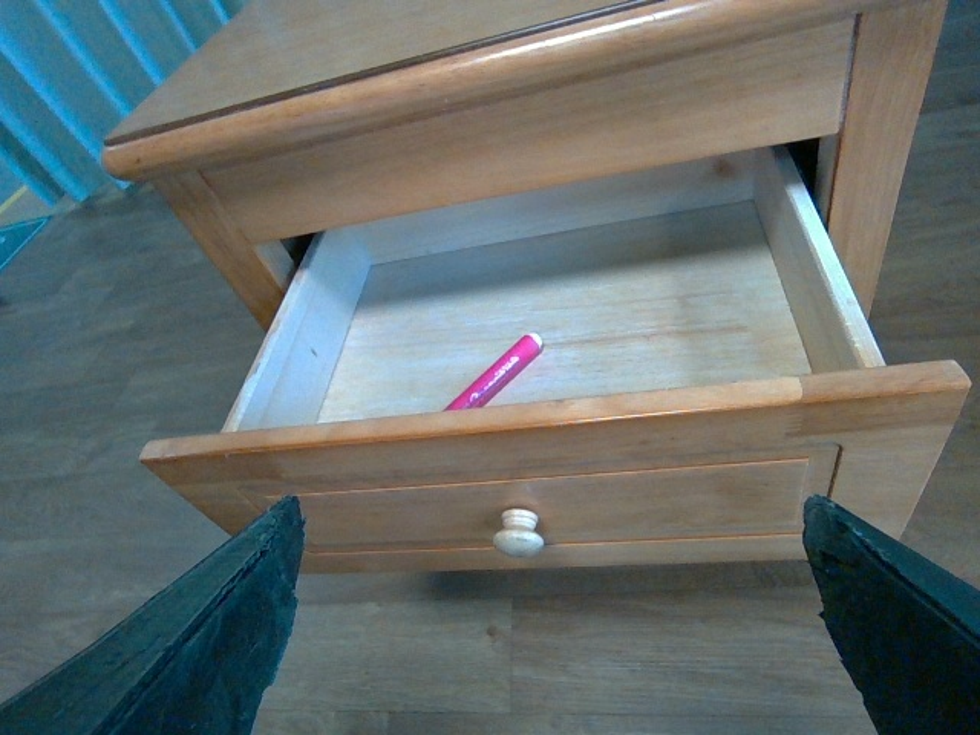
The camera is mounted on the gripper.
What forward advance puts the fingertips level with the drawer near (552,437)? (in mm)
135 millimeters ahead.
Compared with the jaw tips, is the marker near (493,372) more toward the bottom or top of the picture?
The marker near (493,372) is nearer the top of the picture than the jaw tips.
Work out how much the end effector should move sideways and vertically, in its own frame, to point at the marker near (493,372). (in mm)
The in-plane displacement from the gripper axis to the marker near (493,372) amounts to 7 millimeters to the left and 138 millimeters down.
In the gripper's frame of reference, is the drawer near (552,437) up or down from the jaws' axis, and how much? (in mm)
The up/down move of the end effector in its own frame that lines it up with the drawer near (552,437) is 83 millimeters down.
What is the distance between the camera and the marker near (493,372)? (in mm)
About 416 millimeters.
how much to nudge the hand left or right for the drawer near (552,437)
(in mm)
Roughly 17 millimeters to the right for the drawer near (552,437).
